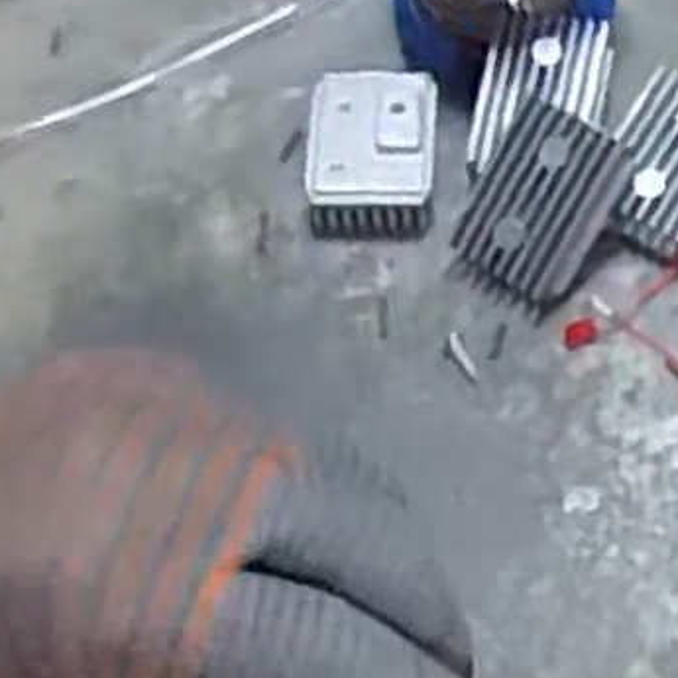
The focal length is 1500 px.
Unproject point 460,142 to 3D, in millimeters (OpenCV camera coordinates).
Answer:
(34, -54, 421)

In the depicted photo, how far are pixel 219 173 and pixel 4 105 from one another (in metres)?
0.067

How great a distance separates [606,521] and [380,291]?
8.8 cm

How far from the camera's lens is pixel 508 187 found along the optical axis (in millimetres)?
387

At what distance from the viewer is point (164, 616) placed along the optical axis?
0.240 metres

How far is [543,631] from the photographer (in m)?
0.342

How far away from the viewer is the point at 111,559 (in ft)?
0.792

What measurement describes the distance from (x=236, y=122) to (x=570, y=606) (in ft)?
0.564

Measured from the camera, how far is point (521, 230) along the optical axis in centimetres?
38.5

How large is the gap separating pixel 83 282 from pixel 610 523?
0.155m

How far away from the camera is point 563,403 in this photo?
14.73 inches

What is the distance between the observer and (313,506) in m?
0.254

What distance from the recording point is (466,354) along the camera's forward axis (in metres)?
0.383

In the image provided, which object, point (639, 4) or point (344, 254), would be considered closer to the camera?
point (344, 254)

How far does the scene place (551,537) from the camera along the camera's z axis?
355 mm

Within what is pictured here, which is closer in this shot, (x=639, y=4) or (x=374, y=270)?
(x=374, y=270)

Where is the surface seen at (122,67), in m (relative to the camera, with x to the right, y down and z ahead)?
(-0.061, -0.077, 0.444)

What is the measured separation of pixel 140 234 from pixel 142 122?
3.8 centimetres

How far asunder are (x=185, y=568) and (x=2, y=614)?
32mm

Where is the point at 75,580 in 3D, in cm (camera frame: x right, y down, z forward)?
(-4.2, 3.8, 24.1)
